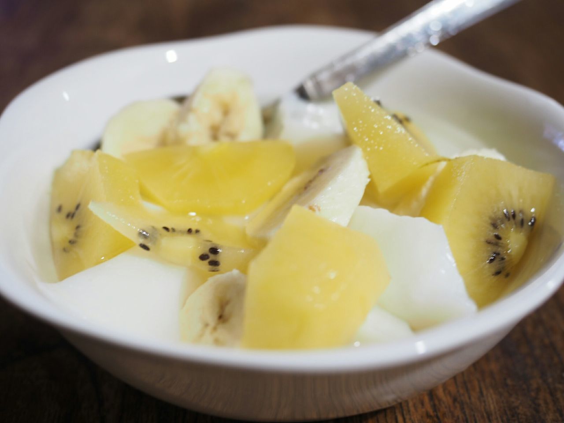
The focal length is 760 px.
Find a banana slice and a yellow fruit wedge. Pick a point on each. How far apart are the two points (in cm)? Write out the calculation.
Banana slice: at (317, 193), depth ≈ 15.6 cm
Yellow fruit wedge: at (215, 175), depth ≈ 17.3 cm
Difference in the image plane ≈ 2.3 cm
Depth difference = 17.3 - 15.6 = 1.7 cm
Straight-line distance = √(difference in the image plane² + depth difference²) = √(2.3² + 1.7²) = 2.9 cm
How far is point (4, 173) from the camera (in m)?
0.162
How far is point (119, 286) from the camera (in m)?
0.152
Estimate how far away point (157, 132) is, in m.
0.202
